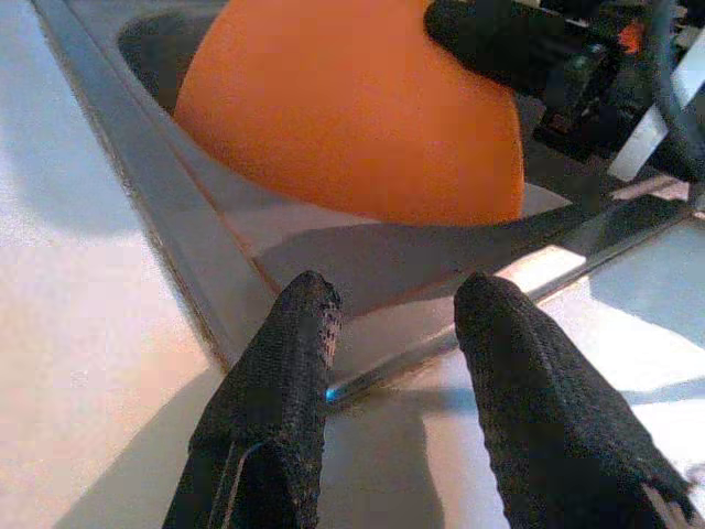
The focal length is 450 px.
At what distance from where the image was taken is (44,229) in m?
0.146

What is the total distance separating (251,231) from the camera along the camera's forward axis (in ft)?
0.496

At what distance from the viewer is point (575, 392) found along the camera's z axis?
62mm

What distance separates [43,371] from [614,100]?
188 millimetres

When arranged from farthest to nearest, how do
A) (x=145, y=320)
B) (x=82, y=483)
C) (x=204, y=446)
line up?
1. (x=145, y=320)
2. (x=82, y=483)
3. (x=204, y=446)

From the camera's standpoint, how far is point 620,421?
5.9cm

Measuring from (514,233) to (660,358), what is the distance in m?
0.063

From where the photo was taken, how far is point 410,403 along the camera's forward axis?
114mm

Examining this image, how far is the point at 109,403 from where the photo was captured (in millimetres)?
106

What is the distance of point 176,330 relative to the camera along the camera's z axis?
0.404 feet

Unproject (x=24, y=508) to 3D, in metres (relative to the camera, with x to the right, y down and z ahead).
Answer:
(-0.065, 0.048, 0.089)

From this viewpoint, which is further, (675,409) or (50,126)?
(50,126)

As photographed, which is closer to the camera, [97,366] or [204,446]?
[204,446]

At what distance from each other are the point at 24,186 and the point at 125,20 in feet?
0.745

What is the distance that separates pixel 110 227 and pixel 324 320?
10.2cm

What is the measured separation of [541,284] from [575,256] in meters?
0.026

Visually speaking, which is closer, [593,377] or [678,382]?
[593,377]

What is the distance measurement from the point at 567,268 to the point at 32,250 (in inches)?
6.97

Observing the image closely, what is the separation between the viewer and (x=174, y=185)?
0.166 metres

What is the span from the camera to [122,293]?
130 mm

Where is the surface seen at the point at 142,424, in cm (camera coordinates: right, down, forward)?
(-4.9, 3.7, 10.4)

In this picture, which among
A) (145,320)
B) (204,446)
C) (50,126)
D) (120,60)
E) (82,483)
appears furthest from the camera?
(120,60)

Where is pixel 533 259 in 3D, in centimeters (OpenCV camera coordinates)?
(6.3, -0.2, 15.7)
